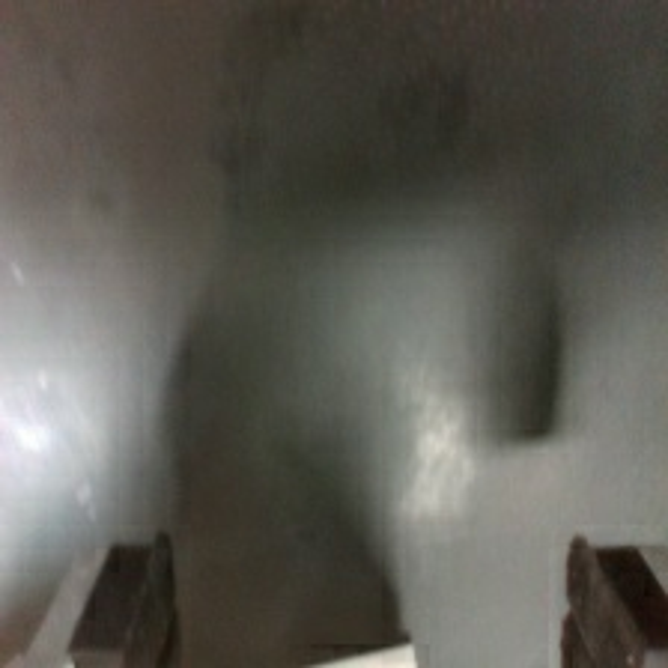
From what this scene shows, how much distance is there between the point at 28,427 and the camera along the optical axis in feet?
0.287

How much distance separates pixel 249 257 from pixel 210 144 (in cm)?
1.2

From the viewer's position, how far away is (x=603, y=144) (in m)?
0.080

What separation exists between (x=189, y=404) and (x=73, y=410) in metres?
0.021

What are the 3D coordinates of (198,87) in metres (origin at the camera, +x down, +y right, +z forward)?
(-0.021, -0.022, 0.074)

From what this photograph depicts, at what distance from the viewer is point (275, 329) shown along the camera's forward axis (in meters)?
0.085

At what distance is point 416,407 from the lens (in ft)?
0.299

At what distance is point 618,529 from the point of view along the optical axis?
0.333 ft

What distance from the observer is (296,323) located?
0.085 metres

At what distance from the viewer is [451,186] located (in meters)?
0.081

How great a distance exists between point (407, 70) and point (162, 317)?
4.8 cm

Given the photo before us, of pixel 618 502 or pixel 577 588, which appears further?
pixel 618 502

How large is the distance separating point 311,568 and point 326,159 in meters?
0.049

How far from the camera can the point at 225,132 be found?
0.250ft

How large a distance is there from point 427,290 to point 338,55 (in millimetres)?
28

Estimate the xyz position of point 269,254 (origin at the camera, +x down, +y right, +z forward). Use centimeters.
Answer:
(-0.7, -1.2, 8.2)

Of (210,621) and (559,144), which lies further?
(210,621)

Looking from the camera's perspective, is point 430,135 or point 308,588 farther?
point 308,588

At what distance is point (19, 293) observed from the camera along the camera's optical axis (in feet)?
0.265

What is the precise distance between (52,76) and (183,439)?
1.60 inches

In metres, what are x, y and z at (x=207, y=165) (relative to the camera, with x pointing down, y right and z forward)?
(-0.015, -0.022, 0.077)
